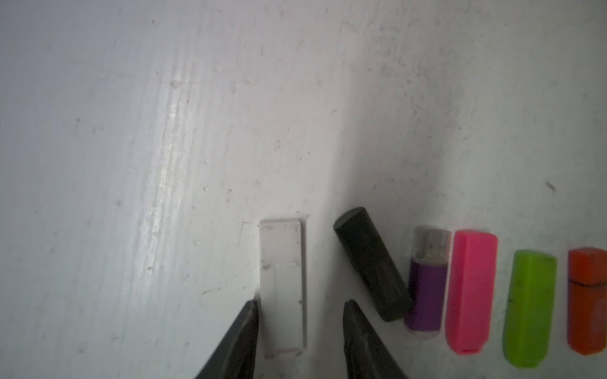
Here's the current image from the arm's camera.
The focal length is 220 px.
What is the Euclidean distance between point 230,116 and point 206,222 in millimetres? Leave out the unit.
44
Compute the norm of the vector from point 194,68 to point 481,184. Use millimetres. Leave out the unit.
148
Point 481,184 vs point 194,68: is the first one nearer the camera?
No
